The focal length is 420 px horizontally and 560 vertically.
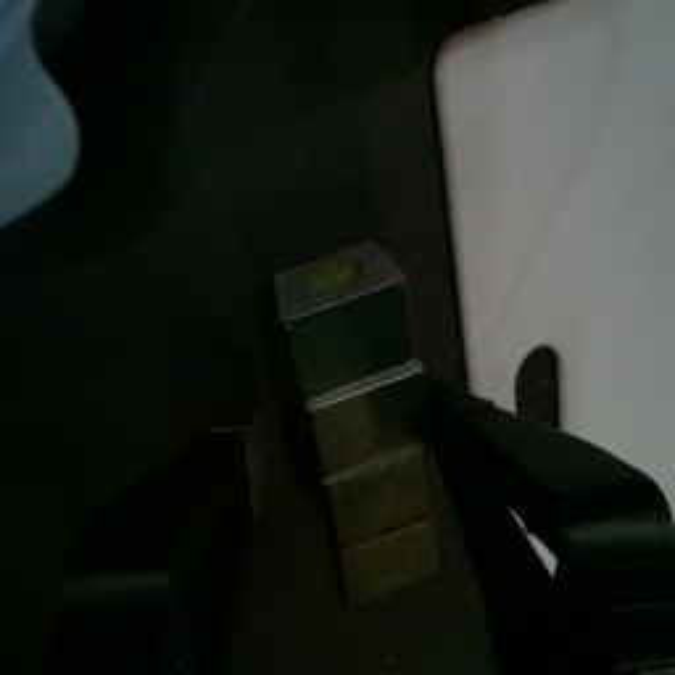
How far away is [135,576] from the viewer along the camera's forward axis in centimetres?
6.9

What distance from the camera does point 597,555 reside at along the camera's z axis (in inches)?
2.81

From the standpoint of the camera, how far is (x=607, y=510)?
72mm

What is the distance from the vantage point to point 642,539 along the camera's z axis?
0.235 ft

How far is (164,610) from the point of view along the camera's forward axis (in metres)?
0.069

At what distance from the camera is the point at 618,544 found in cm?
7.2

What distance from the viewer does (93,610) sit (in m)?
0.069
